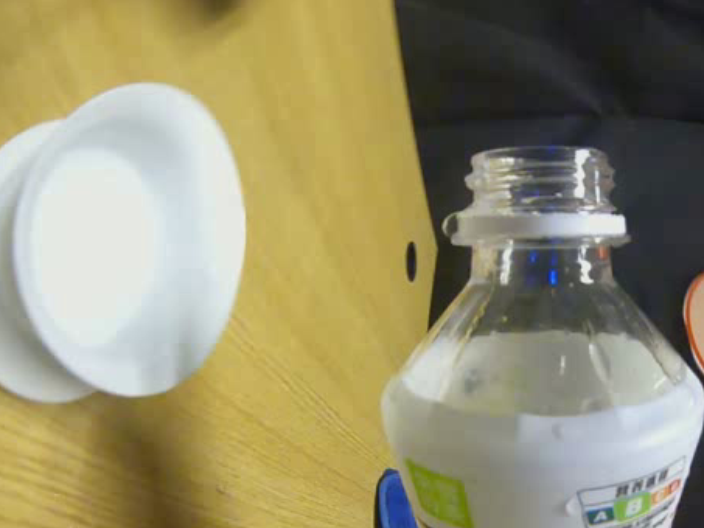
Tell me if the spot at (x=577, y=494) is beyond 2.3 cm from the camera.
Yes.
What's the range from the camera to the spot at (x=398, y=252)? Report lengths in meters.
0.669 m.
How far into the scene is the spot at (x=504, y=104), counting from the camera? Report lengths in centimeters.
84.8 cm.
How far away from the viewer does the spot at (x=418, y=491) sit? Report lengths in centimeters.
7.2 cm.
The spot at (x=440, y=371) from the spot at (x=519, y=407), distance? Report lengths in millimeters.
15 mm.
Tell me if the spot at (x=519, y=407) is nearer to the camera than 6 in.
Yes.
